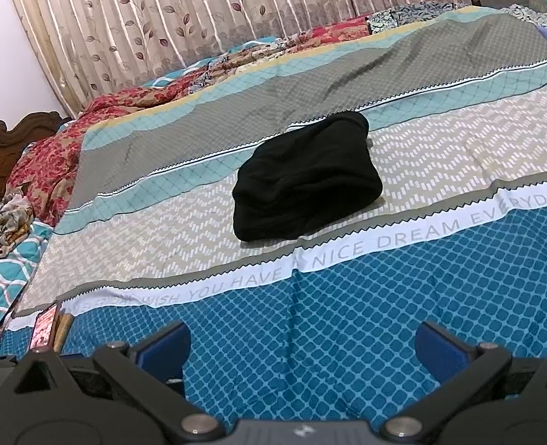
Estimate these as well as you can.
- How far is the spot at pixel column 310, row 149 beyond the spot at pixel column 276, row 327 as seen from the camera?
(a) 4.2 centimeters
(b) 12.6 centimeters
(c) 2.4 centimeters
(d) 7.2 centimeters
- b
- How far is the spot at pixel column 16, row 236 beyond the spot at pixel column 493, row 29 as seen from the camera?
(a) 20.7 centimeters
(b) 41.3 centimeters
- a
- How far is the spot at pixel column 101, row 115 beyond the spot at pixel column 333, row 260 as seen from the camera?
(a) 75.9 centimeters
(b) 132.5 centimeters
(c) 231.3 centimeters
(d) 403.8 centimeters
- a
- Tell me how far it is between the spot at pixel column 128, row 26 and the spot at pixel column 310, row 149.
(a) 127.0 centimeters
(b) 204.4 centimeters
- a
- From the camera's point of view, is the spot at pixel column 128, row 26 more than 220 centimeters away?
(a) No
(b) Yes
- a
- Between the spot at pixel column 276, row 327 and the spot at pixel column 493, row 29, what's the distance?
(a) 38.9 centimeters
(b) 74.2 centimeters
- b
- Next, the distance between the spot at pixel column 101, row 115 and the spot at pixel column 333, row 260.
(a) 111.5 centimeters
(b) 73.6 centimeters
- a
